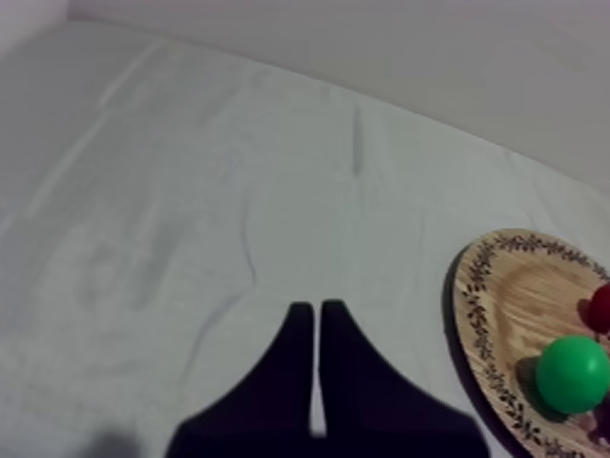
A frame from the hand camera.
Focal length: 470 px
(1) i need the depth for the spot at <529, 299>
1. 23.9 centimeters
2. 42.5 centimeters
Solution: 2
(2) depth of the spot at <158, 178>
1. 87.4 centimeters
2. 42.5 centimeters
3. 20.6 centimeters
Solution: 2
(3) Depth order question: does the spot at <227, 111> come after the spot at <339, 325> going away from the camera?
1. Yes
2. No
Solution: 1
